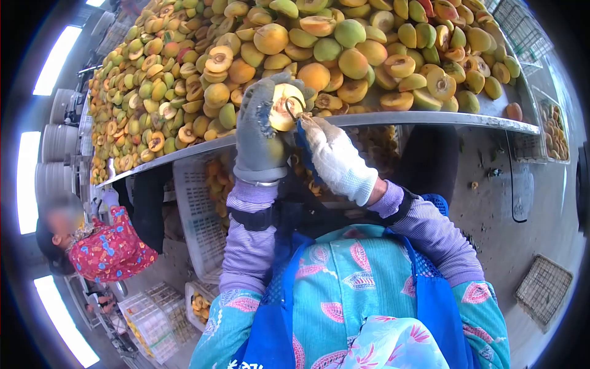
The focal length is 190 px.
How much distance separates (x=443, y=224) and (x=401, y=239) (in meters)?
0.072

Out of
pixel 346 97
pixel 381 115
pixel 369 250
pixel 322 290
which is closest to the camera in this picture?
pixel 322 290

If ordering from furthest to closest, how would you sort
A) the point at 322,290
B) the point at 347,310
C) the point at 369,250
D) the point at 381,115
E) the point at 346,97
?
the point at 346,97 → the point at 381,115 → the point at 369,250 → the point at 322,290 → the point at 347,310

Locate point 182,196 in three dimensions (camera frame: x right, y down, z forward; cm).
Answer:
(-50.0, 2.9, 66.5)

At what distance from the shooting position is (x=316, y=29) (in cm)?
23.5

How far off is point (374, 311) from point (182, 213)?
0.745 m

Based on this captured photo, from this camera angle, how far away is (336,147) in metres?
0.214

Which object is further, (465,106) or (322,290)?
(465,106)

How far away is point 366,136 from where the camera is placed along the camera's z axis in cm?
48.6

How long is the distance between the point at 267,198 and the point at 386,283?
0.650 feet

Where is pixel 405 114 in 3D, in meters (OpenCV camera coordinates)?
(0.178, -0.131, 0.276)

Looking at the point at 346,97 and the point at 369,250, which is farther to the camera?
the point at 346,97

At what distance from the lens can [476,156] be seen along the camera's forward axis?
1.883 ft

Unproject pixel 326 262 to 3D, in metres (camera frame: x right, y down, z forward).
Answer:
(0.030, 0.096, 0.235)

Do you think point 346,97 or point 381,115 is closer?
point 381,115

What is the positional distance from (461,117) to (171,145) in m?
0.727

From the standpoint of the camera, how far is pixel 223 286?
25.9 centimetres

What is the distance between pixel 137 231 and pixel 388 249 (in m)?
1.002

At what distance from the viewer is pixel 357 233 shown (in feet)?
1.098

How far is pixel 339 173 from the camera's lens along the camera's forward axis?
218mm

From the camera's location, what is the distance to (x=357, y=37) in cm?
23.4

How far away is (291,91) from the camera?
0.225 m

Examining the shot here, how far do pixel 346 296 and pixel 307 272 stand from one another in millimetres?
59
